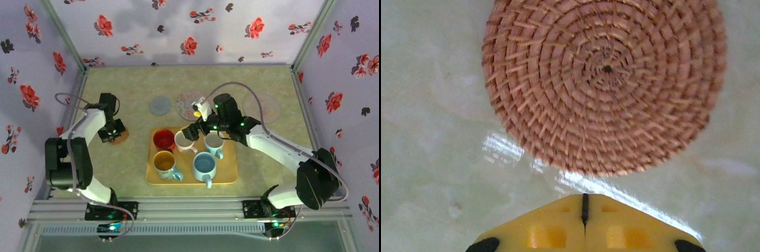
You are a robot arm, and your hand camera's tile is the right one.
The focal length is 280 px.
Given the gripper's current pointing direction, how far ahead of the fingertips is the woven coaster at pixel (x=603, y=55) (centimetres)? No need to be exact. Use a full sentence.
The along-axis distance from the fingertips to the woven coaster at pixel (x=603, y=55) works out to 5 centimetres.

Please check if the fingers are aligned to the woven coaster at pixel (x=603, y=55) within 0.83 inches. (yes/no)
no

